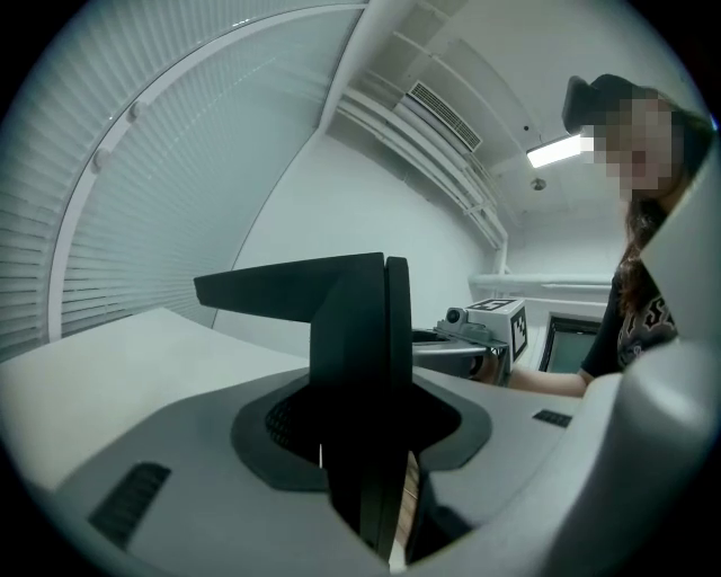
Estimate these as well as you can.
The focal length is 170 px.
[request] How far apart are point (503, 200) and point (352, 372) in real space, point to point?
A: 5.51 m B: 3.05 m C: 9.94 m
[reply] B
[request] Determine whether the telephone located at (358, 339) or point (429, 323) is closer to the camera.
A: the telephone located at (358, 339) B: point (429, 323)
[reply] A
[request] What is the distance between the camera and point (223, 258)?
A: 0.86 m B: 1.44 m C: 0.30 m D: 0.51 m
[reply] A
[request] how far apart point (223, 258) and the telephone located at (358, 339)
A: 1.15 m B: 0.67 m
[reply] A
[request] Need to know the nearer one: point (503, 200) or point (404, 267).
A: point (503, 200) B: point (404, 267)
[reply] B
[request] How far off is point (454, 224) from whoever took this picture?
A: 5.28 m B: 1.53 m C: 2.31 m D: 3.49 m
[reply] C
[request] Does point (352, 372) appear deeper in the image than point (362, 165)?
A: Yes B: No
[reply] B
